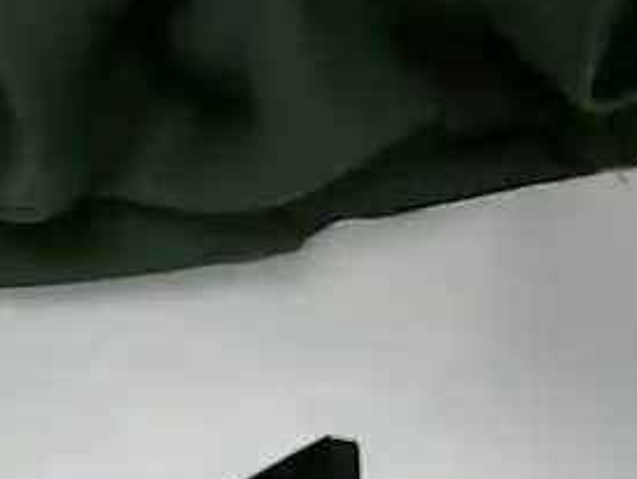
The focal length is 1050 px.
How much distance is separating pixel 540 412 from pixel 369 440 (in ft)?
0.11

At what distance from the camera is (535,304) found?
185 mm

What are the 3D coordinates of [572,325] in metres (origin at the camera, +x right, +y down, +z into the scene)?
(0.046, 0.015, 0.185)

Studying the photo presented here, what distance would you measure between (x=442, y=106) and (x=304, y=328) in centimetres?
4.7

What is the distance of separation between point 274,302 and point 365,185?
2.7cm

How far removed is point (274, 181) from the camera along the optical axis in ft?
0.58

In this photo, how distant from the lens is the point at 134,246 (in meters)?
0.19

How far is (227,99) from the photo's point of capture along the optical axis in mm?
176

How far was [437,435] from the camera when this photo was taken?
0.20 meters

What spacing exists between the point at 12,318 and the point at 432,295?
0.07 m

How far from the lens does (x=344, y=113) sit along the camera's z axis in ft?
0.56

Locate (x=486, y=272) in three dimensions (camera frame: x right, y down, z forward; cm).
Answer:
(2.9, 0.6, 18.3)

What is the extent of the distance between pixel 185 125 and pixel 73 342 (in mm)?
46

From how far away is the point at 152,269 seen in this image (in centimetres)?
18.8

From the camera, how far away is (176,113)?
0.587 feet

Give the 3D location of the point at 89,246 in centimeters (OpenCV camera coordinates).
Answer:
(-4.0, 0.1, 18.8)

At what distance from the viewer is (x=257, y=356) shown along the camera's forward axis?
0.19 metres

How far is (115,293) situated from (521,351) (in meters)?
0.07
